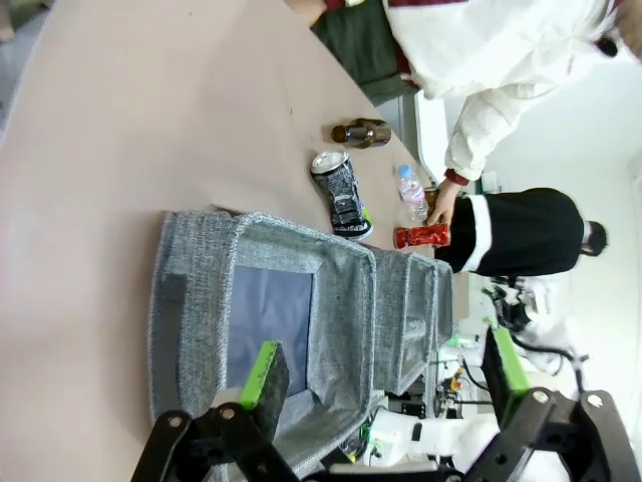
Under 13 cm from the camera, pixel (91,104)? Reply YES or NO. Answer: NO
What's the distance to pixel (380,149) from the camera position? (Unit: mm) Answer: around 757 mm
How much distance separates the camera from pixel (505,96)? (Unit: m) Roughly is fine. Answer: around 0.71 m
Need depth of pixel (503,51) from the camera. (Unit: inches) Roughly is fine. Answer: around 23 in
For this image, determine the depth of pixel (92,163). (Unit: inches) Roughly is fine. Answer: around 9 in
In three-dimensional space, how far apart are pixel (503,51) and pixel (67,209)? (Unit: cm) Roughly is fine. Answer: around 75 cm
